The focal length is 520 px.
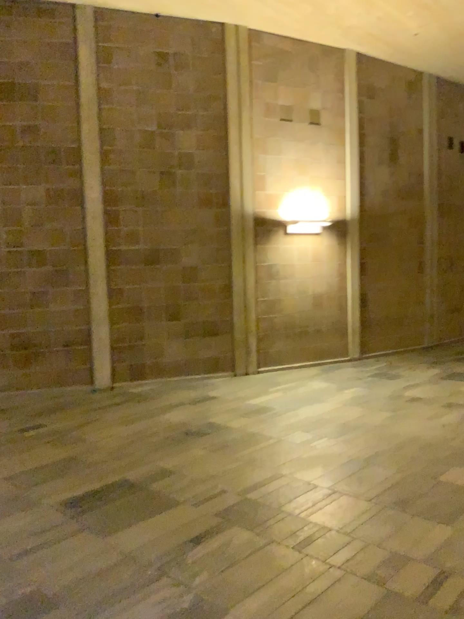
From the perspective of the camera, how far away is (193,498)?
332 centimetres

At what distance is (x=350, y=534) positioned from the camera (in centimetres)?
280

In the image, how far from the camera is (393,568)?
2.48 meters

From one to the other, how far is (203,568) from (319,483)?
119 cm

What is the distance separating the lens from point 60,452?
13.8 ft

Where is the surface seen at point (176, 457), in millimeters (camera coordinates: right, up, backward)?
(-429, -1212, -4055)

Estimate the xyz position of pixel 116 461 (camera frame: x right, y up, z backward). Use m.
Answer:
(-0.89, -1.23, -3.98)

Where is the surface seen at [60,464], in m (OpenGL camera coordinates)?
(-1.30, -1.23, -3.94)

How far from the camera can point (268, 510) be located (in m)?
3.12

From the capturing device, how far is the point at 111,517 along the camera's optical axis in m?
3.08

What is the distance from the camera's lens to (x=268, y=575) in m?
2.45

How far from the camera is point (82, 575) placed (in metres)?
2.50

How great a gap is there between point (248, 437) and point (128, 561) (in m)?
1.97

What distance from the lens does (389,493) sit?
10.8ft
